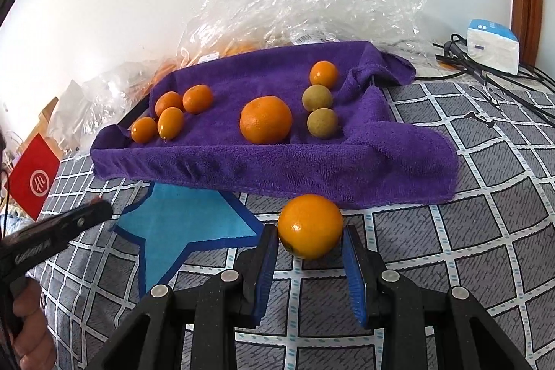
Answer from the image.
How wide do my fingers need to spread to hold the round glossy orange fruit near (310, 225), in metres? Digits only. 0.031
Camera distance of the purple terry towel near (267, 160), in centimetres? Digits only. 14.1
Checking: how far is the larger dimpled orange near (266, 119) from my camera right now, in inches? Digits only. 6.7
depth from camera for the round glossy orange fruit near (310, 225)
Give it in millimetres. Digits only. 106
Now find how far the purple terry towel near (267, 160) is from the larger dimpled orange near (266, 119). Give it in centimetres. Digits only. 4.3
